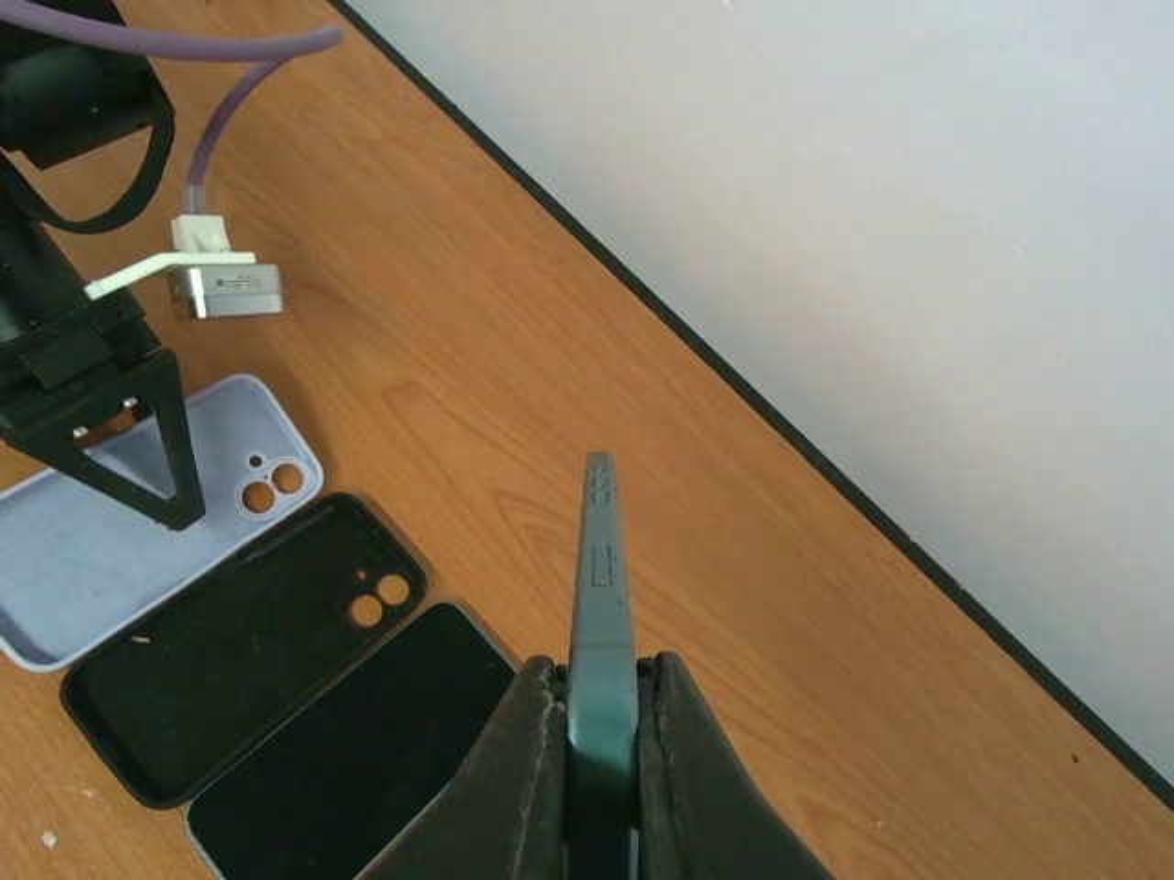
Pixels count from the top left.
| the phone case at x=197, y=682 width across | 7.7 cm. |
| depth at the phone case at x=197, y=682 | 31.7 cm. |
